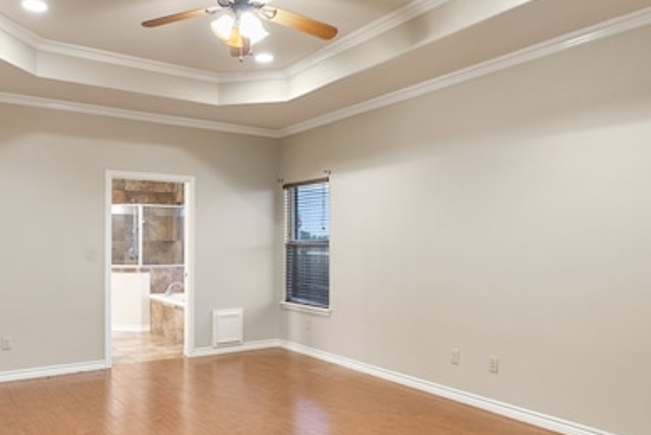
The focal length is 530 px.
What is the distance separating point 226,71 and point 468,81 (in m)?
2.30

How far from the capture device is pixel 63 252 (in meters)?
5.12

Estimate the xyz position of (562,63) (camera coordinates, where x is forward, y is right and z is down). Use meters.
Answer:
(4.13, 1.63, -1.06)

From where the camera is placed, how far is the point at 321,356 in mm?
6062

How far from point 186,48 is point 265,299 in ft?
10.6

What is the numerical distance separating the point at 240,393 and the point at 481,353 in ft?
6.81

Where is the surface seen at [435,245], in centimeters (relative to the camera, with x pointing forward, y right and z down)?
(492, 96, 26)

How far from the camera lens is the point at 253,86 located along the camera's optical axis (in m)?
5.56

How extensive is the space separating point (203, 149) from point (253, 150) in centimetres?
71

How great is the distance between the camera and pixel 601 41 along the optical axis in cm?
391

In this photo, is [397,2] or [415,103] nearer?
[397,2]

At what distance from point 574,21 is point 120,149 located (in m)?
4.21

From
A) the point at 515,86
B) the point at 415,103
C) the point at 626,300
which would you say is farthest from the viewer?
the point at 415,103

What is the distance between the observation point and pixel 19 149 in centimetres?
493

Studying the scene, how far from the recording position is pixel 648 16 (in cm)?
368

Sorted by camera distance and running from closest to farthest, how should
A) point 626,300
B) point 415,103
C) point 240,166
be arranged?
1. point 626,300
2. point 415,103
3. point 240,166

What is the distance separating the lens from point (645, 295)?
3576mm

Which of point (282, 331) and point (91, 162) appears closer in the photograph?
point (91, 162)

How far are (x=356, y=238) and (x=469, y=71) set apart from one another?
194 cm

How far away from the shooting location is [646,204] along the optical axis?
11.9 ft

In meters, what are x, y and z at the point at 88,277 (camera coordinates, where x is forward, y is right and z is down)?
(5.25, -2.46, 0.62)

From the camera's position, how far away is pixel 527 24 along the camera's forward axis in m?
3.83

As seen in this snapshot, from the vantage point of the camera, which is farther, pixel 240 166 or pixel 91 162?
pixel 240 166
